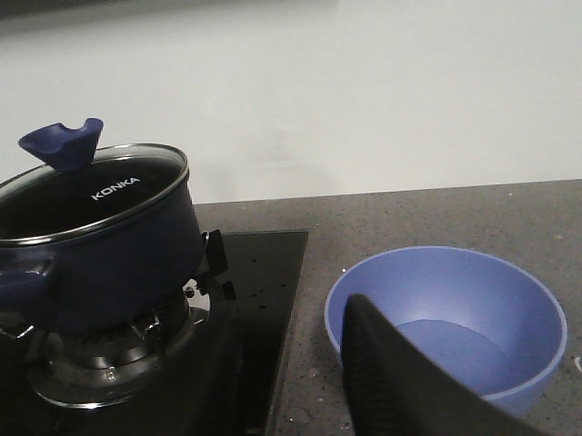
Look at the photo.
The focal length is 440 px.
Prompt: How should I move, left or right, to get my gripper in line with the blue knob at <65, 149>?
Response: Left

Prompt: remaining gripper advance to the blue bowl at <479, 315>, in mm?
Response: 195 millimeters

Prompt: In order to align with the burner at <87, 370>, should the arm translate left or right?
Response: Left

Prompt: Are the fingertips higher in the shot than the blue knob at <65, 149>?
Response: No

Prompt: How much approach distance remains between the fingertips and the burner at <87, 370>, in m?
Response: 0.200 meters

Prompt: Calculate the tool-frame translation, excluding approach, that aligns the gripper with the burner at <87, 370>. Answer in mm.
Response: Left: 166 millimeters and down: 181 millimeters

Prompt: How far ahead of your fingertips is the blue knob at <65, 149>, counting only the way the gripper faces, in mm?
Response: 228 millimeters

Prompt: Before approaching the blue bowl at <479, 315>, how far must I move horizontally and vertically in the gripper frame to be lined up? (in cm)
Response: Right: 14.5 centimeters and down: 12.9 centimeters

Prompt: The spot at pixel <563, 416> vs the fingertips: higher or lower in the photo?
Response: Lower

